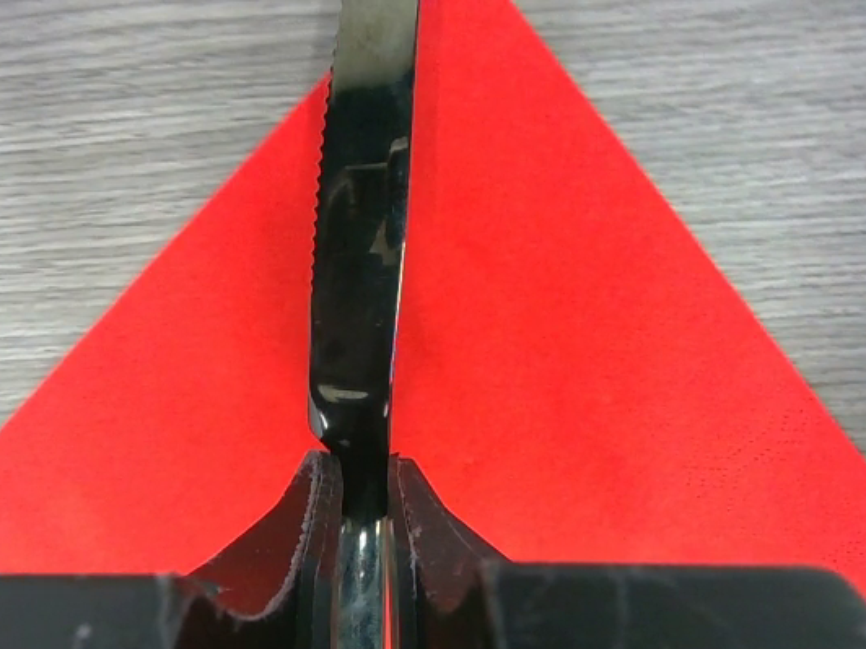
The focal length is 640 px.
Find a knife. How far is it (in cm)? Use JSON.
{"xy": [367, 139], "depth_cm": 13.1}
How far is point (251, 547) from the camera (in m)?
0.09
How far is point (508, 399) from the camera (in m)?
0.16
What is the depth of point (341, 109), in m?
0.13
